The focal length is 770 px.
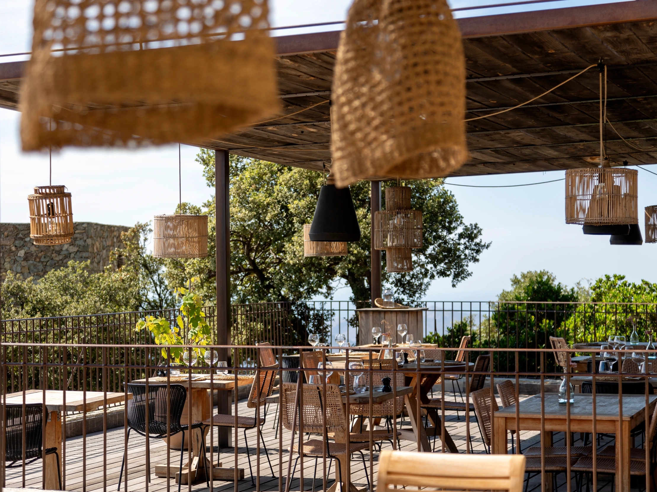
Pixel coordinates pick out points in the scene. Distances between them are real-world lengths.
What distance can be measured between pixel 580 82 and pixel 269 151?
13.7ft

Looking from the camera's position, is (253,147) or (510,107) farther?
(253,147)

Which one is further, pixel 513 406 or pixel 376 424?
pixel 376 424

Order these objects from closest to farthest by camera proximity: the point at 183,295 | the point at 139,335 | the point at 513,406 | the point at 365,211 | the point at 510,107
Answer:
the point at 513,406, the point at 510,107, the point at 183,295, the point at 139,335, the point at 365,211

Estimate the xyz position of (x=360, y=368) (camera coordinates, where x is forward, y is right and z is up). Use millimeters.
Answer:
(7389, 309, -1178)

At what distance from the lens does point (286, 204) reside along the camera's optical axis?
55.8 feet

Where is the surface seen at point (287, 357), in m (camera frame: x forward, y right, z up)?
(8.26, -0.44, -1.20)

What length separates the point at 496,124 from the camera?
7583mm

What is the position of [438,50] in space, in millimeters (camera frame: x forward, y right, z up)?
(1277, 183, 325)

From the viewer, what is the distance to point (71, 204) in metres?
8.15

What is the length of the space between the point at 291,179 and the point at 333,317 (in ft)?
10.4

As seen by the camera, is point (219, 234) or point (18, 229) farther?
point (18, 229)

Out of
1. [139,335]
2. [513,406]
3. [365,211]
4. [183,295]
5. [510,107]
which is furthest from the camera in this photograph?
[365,211]

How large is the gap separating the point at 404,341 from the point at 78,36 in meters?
8.24

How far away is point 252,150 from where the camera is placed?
29.5 ft

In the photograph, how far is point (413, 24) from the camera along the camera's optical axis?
1284mm

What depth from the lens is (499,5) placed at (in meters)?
4.46

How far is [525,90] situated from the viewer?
6.16m

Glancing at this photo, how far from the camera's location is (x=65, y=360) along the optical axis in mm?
5031

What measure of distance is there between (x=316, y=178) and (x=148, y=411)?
11.9 m

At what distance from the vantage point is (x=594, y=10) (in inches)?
175

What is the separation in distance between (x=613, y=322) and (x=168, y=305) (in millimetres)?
10263

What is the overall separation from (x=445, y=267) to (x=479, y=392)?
41.6 ft
